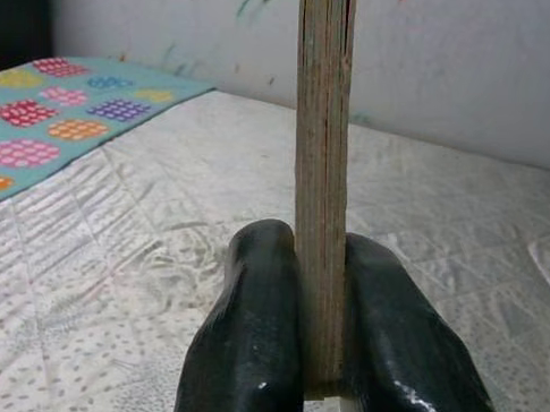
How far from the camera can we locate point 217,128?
1185mm

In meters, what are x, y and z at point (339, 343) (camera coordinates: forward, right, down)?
(0.076, 0.011, 0.023)

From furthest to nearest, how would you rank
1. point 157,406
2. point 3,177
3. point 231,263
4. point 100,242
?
point 3,177, point 100,242, point 157,406, point 231,263

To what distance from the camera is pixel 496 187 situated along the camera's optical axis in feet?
3.734

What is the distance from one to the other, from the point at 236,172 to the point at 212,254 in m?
0.308

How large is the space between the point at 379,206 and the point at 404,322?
89.9cm

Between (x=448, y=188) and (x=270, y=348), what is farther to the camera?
(x=448, y=188)

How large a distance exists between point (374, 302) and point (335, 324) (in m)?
0.011

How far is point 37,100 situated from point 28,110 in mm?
74

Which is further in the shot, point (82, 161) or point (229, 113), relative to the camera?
point (229, 113)

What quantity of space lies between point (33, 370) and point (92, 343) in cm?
6.4

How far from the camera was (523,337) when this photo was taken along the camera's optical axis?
65.1cm

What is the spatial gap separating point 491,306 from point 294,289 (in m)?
0.732

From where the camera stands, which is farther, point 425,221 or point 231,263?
point 425,221

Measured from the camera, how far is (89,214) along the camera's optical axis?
0.756 m

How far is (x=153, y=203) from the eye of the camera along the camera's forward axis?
814 millimetres

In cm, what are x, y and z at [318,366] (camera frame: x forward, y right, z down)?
(7.7, 0.7, 2.7)

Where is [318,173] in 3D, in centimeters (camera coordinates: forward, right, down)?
(7.5, 0.7, -0.5)

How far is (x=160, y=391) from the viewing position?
477 millimetres

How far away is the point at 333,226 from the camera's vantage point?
7.5cm

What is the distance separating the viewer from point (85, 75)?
137.9 cm

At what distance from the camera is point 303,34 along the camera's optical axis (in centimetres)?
7.6

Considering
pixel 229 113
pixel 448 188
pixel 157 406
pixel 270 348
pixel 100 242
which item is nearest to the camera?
pixel 270 348
